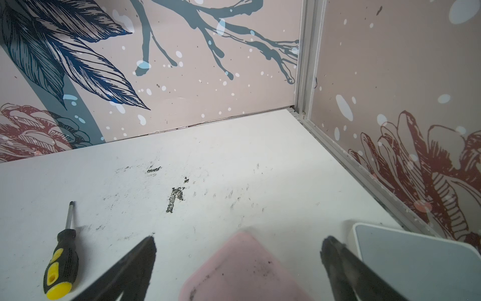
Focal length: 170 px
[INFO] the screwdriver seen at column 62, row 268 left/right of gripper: left
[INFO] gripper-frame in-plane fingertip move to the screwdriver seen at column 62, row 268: 19.1 cm left, 10.4 cm down
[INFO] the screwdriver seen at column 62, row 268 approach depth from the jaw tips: 4.9 cm
